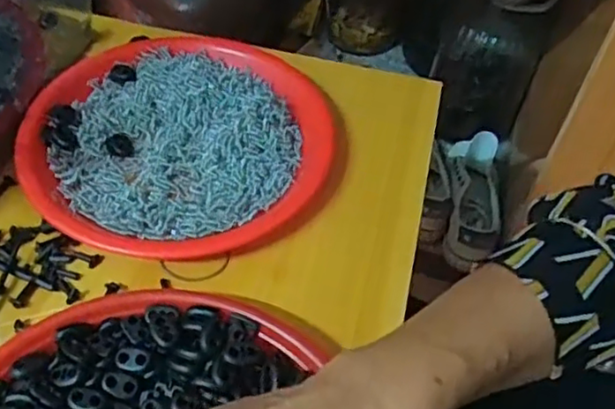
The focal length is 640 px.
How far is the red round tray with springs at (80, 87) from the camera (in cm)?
48.2
